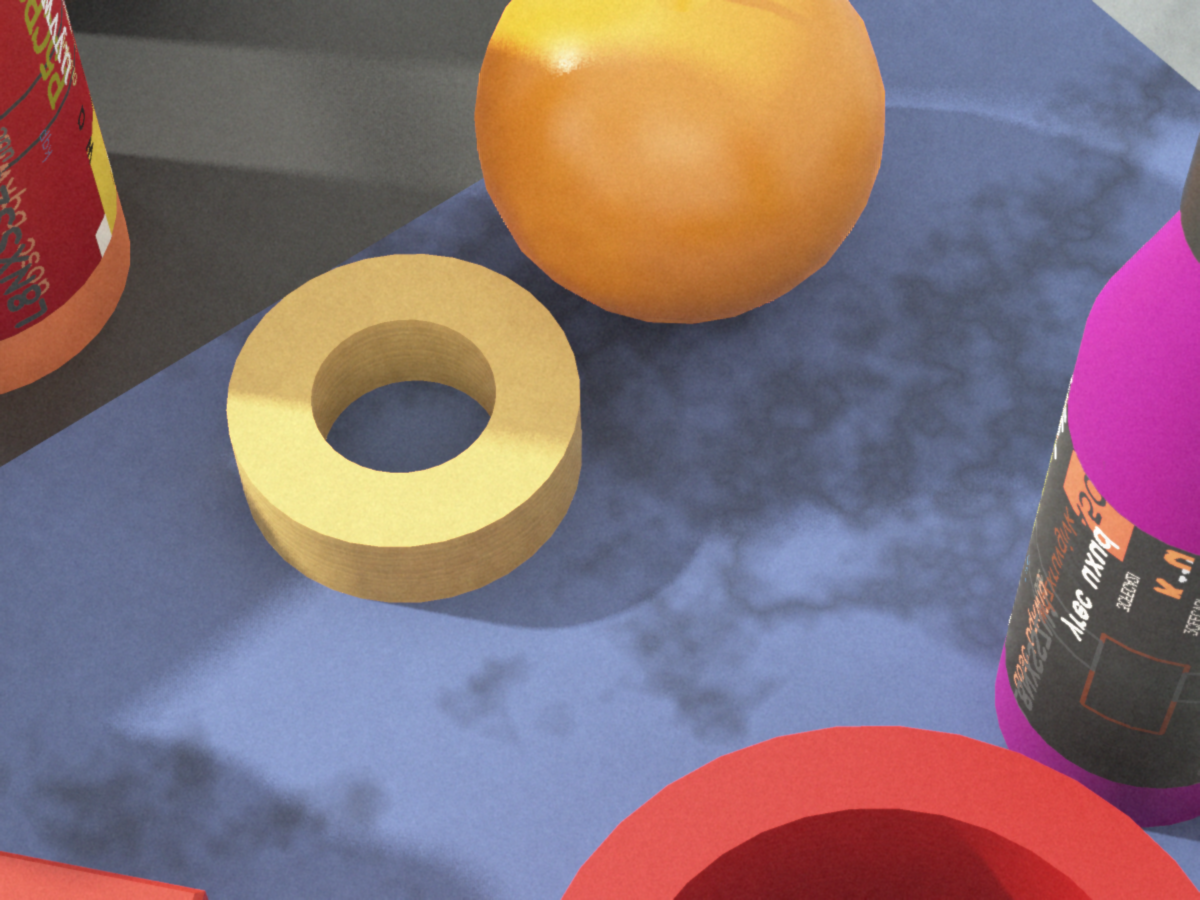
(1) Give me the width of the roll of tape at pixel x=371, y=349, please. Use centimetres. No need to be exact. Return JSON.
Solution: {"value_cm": 6}
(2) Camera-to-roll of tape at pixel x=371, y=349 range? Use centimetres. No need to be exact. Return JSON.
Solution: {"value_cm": 44}
